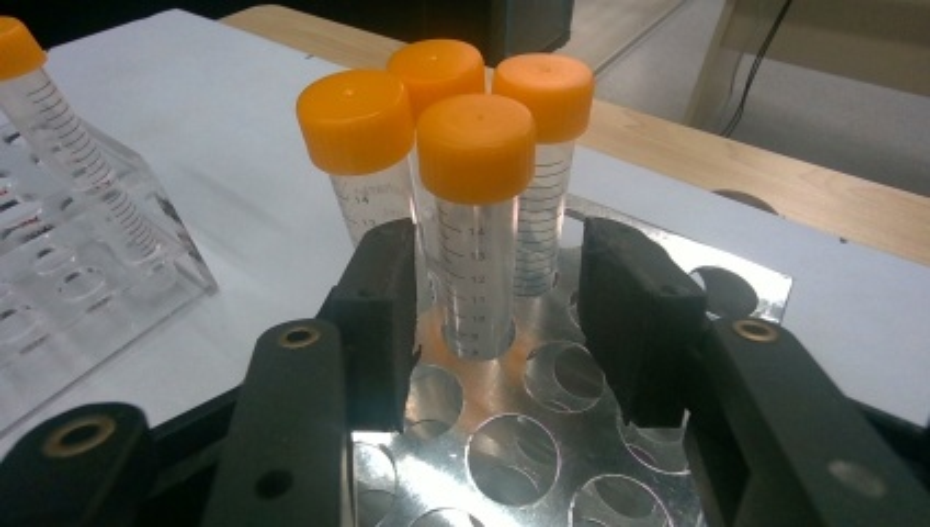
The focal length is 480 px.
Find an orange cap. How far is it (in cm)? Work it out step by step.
Location: (354, 104)
Endpoints: (305, 137), (409, 107)
Size in pixels = sqrt((409 - 305)^2 + (137 - 107)^2) = 108 px
Actual size: about 1.9 cm
Depth = focal length * actual size / size in pixels = 480 * 1.9 / 108 = 8.4 cm
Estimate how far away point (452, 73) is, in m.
0.096
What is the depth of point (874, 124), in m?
1.653
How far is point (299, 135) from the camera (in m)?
0.320
